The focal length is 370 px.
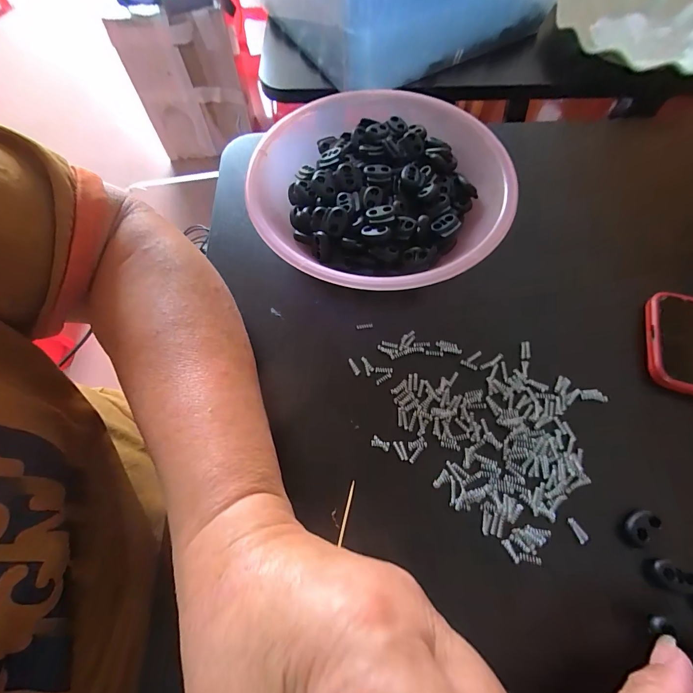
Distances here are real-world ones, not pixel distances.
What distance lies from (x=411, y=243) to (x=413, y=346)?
7.1cm

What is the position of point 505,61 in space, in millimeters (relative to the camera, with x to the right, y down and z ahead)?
(179, -320, 407)

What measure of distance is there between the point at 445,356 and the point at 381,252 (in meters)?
0.08

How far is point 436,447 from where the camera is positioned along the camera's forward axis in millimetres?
222

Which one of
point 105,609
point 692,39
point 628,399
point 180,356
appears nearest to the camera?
point 180,356

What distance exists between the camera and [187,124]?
129.3 centimetres

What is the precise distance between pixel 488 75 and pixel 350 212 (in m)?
0.30

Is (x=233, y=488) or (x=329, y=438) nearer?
(x=233, y=488)

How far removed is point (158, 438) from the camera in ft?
0.52

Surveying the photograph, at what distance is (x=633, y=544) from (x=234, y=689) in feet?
0.70

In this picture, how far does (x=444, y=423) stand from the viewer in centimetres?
22.6

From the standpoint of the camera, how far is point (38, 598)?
154 millimetres

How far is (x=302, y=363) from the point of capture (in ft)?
0.82

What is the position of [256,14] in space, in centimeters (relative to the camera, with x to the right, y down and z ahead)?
(-42.2, -155.9, 166.7)

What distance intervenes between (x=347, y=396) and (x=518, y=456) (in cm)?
10.7

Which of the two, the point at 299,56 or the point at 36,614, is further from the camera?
the point at 299,56

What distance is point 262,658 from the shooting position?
96 millimetres

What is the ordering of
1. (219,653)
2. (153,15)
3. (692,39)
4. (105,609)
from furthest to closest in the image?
(153,15), (692,39), (105,609), (219,653)

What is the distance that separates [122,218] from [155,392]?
11.5 centimetres

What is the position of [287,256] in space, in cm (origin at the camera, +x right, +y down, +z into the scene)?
(-3.8, -5.9, 23.5)

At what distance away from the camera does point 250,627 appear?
0.10 meters

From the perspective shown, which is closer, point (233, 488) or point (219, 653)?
point (219, 653)

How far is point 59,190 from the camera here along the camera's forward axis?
0.18 m
